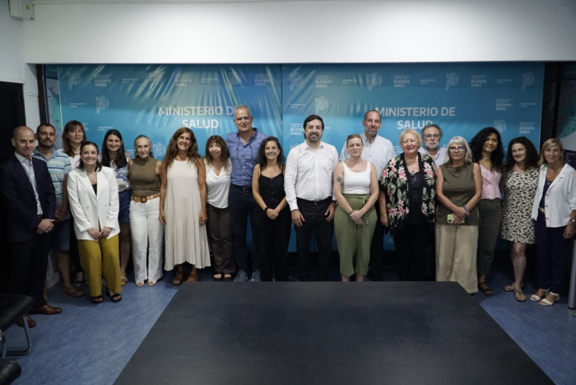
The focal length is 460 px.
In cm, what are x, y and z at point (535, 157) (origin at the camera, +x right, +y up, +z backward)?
(245, 35, -458)

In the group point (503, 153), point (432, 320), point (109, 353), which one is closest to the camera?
point (432, 320)

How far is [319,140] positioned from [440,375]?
3051mm

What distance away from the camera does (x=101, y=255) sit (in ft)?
14.8

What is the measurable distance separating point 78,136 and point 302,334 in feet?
12.2

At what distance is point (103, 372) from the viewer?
3.35 meters

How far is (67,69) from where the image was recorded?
5.34 metres

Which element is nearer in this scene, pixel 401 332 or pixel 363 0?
pixel 401 332

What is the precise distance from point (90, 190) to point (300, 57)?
2605 mm

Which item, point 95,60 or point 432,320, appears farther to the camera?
point 95,60

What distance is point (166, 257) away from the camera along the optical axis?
501 centimetres

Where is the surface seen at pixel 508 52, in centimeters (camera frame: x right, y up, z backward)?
(242, 154, -509)

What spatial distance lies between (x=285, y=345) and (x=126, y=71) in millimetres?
4366

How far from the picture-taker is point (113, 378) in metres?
3.27

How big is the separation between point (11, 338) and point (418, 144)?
392 centimetres

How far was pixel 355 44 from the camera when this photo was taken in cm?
510

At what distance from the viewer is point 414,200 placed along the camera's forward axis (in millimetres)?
4285

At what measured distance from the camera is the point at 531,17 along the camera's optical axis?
5.03 m

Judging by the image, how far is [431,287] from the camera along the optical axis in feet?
8.67

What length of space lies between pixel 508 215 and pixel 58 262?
4627 mm

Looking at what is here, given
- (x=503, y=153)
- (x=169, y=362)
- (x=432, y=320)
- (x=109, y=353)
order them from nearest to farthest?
(x=169, y=362) < (x=432, y=320) < (x=109, y=353) < (x=503, y=153)

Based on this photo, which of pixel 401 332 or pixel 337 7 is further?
pixel 337 7

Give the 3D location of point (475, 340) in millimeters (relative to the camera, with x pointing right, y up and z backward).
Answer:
(806, -636, -1995)
